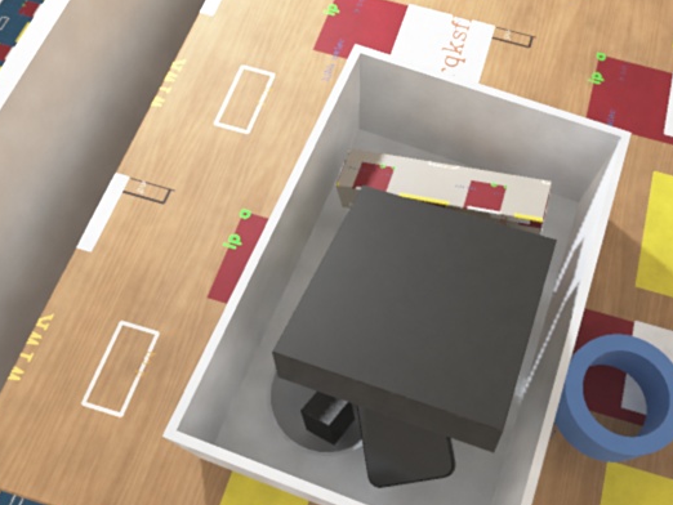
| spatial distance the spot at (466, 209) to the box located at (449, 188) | 26 mm |
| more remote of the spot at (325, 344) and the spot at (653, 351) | the spot at (653, 351) |
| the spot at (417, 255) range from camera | 506 mm |
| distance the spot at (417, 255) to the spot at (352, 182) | 120 mm |
